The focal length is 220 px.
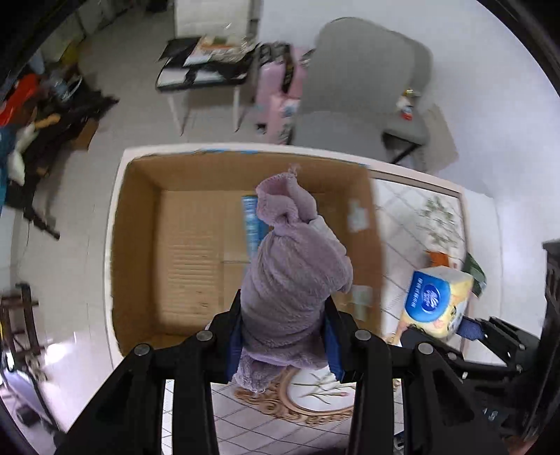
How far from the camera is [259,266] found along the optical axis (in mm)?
94

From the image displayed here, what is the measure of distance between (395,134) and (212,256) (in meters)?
0.998

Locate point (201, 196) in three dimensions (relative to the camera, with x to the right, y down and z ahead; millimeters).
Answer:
(-130, -67, 325)

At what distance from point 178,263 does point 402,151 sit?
1310 millimetres

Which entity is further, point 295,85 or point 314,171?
point 295,85

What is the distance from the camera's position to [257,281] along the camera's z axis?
3.61 inches

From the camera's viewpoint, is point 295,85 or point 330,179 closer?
point 330,179

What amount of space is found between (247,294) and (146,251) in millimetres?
265

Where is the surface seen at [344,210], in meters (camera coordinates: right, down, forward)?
(0.104, -0.047, 0.348)

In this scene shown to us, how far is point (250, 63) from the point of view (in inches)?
27.84

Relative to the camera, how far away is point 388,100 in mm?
637

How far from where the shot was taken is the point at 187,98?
110.8cm

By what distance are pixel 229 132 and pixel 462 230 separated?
120.8 centimetres

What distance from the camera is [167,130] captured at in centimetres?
105.2

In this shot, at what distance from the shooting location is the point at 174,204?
314 millimetres

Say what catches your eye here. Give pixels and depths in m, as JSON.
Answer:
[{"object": "open cardboard box", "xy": [140, 245], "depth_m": 0.260}, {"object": "rolled lilac fleece cloth", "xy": [291, 266], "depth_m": 0.088}]

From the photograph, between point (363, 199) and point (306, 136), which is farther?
point (306, 136)

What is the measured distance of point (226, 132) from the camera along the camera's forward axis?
43.83 inches
